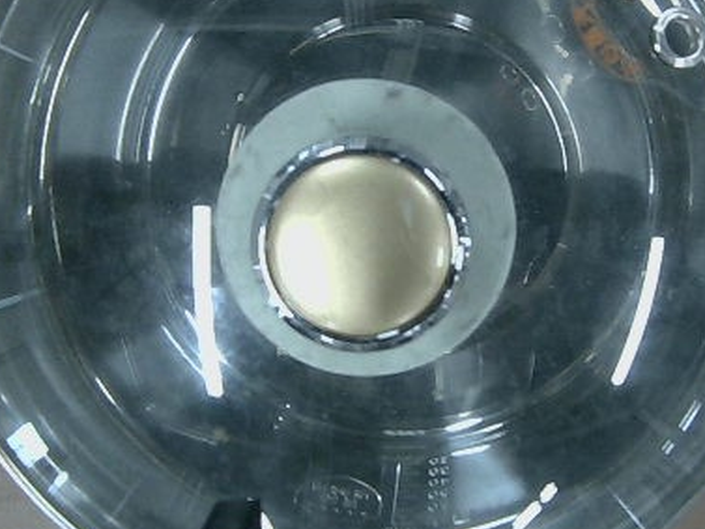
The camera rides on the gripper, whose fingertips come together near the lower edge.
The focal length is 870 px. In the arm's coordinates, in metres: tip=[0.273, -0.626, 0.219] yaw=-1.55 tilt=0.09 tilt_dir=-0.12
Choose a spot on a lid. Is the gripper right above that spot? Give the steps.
Lid: at (365, 171)
Going straight down, the gripper lands at: (482, 318)
Error right in the picture ≈ -0.029 m
Error up in the picture ≈ 0.064 m
Picture right, in the arm's axes = (cos(yaw), sin(yaw)) = (cos(-1.55), sin(-1.55)) = (0.021, -1.000)
Picture up, in the arm's axes = (-sin(yaw), cos(yaw)) = (1.000, 0.021)
Move = error right × picture right + error up × picture up = -0.029 × (0.021, -1.000) + 0.064 × (1.000, 0.021) = (0.063, 0.030) m
New position = tip + move = (0.273, -0.626) + (0.063, 0.030) = (0.336, -0.596) m
Length of the move = √(0.063² + 0.030²) = 0.070 m
Lined up (within 0.02 m)? 0.070 ≥ 0.02, so no
